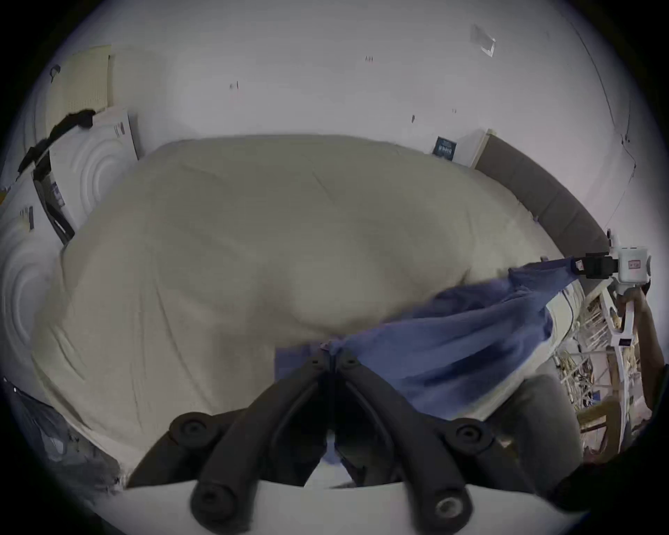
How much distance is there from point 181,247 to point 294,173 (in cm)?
33.6

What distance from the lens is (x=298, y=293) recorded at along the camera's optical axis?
10.25 inches

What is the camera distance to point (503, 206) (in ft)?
2.184

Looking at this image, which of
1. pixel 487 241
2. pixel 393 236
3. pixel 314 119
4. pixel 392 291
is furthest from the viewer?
pixel 314 119

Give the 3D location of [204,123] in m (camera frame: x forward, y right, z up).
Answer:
(0.698, -0.681, 0.756)

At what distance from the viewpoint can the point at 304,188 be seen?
43.2 centimetres

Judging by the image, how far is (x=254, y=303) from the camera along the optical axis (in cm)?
24.0

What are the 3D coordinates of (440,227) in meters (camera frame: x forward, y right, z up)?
(0.428, 0.254, 0.098)

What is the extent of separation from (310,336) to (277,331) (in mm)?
41

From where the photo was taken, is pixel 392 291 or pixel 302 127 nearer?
pixel 392 291

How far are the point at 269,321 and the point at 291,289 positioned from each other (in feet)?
0.178

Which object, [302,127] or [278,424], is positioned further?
[302,127]

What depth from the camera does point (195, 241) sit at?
285 millimetres

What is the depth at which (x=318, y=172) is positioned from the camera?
0.496 metres

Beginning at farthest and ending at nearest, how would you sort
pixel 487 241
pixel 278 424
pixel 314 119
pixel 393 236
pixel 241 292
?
pixel 314 119 > pixel 487 241 > pixel 393 236 > pixel 241 292 > pixel 278 424

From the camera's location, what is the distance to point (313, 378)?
3.05 inches

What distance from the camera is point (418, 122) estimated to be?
89.5cm

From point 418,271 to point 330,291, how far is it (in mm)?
160

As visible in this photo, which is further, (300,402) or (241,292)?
(241,292)

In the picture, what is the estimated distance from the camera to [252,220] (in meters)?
0.336

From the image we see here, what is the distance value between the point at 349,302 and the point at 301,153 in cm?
56.6

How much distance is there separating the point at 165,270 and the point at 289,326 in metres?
0.226

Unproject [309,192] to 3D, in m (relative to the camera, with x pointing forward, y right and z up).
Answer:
(0.423, -0.057, 0.172)
